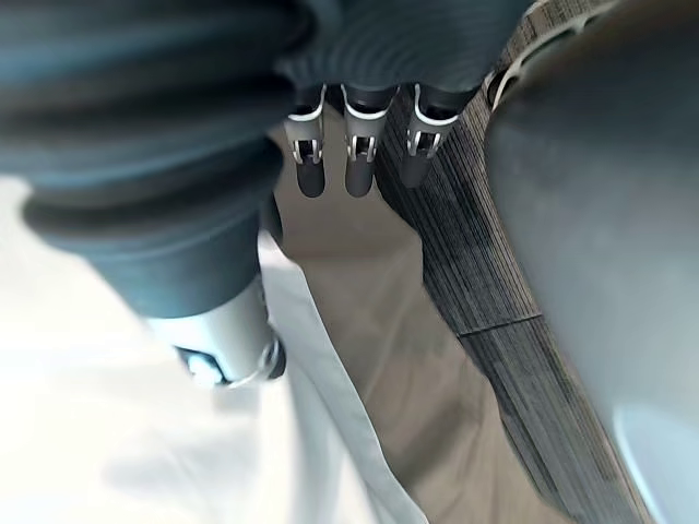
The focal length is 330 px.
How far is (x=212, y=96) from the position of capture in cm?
4.7

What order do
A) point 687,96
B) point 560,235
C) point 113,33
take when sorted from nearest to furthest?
point 113,33 < point 687,96 < point 560,235

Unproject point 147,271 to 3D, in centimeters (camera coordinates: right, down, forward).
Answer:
(-3.5, -0.1, 6.0)

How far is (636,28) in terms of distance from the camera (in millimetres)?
102

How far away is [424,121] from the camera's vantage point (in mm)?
118

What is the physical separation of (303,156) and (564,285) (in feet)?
0.395

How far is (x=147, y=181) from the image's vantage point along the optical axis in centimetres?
5.0

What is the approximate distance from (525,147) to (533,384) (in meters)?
0.749

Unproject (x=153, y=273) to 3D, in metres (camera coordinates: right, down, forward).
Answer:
(-0.035, 0.000, 0.061)

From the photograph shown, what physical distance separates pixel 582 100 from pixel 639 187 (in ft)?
0.128

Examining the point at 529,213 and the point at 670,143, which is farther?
the point at 529,213

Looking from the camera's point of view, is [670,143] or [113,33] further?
[670,143]

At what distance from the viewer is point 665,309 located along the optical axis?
0.317 ft

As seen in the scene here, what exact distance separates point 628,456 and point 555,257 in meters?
0.084

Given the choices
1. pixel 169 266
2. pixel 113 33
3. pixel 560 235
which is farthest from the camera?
pixel 560 235

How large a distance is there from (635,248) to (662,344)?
3.0 cm

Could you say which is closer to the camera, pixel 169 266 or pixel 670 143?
pixel 169 266

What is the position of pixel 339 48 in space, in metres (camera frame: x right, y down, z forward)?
(0.000, -0.039, 0.057)

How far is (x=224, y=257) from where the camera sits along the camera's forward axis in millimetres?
66

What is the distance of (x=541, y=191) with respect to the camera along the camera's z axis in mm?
134

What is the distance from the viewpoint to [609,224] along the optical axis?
10.8 centimetres

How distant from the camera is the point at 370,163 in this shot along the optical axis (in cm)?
15.6

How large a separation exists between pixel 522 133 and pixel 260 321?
0.132 m
